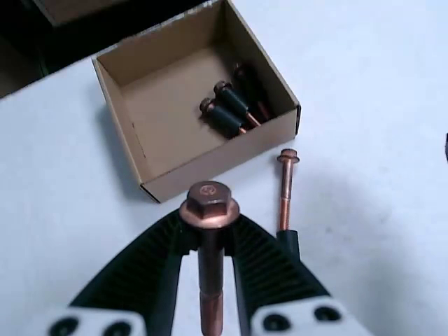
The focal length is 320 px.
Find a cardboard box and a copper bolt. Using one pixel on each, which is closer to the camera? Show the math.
Cardboard box: pixel (218, 164), depth ≈ 29.1 cm
Copper bolt: pixel (208, 281), depth ≈ 13.9 cm
Depths: 13.9 < 29.1
Answer: copper bolt
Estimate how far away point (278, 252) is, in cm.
10.5
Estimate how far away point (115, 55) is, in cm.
33.2
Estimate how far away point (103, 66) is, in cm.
33.4
